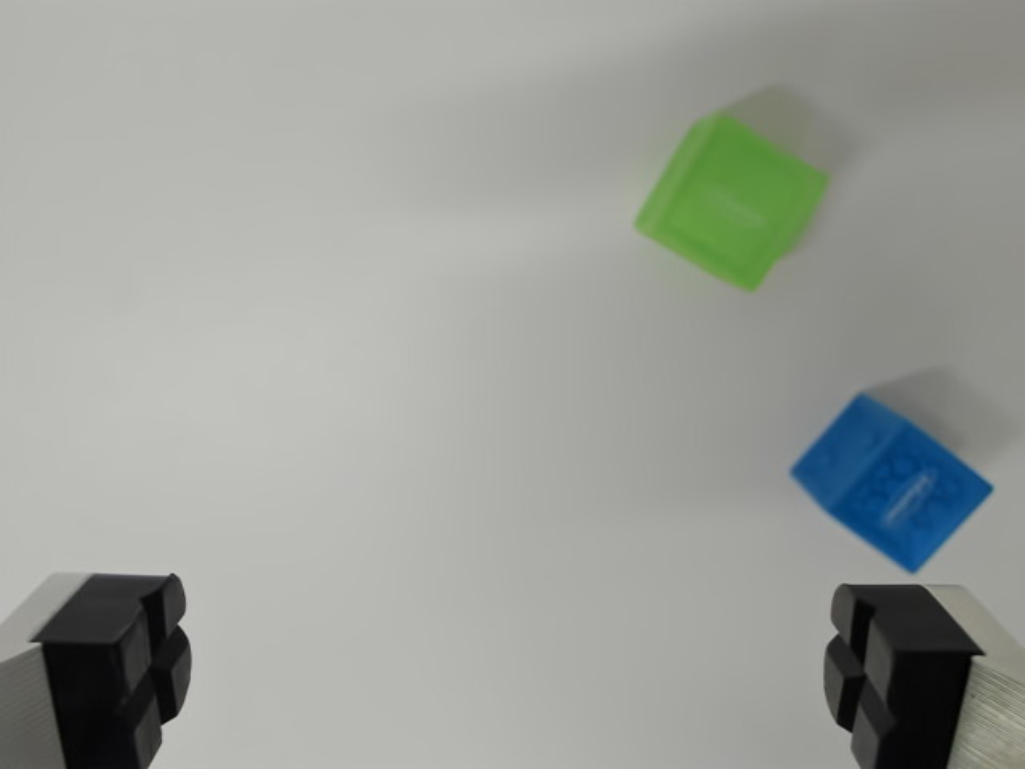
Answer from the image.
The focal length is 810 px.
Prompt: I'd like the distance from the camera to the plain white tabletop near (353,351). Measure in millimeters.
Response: 409 millimeters, roughly.

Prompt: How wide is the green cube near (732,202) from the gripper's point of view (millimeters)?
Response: Just about 68 millimeters.

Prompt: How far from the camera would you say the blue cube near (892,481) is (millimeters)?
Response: About 366 millimeters.

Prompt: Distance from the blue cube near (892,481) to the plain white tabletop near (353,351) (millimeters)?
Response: 262 millimeters

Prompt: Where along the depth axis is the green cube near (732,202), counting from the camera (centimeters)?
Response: 34.1 centimeters from the camera.

